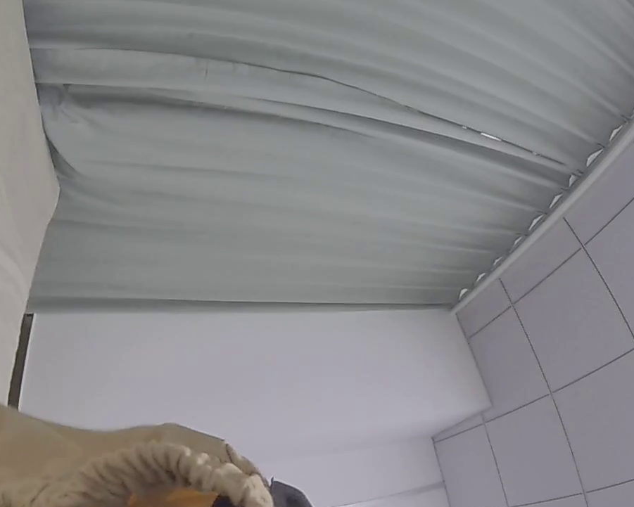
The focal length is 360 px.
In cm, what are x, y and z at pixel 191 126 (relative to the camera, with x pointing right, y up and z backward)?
(-42.8, 45.5, -121.0)

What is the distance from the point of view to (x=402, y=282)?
2.302 meters

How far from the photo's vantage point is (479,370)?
2.537m

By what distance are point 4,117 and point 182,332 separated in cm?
145.2

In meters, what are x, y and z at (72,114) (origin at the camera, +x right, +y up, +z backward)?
(-0.808, 0.501, -1.044)

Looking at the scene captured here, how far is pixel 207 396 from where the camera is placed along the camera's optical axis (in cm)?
181.0

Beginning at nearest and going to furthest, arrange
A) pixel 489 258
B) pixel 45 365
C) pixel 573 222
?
pixel 45 365, pixel 573 222, pixel 489 258

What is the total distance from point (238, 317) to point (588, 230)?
207.9 centimetres

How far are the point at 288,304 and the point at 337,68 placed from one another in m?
1.393

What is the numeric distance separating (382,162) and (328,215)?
34.5 centimetres

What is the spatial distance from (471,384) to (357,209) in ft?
5.342

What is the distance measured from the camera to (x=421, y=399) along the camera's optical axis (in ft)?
7.371

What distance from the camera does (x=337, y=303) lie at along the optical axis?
7.606ft

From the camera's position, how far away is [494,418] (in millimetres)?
2339

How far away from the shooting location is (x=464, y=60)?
4.151 ft

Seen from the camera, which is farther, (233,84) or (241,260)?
(241,260)

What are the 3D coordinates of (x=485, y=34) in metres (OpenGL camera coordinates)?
(0.617, 0.782, -1.178)

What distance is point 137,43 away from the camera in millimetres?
972

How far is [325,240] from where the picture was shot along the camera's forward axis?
1.824 m

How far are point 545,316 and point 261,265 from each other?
1.737m

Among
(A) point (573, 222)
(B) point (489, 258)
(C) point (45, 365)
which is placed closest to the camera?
(C) point (45, 365)

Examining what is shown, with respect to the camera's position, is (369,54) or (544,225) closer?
(369,54)

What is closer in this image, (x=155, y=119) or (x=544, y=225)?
(x=155, y=119)
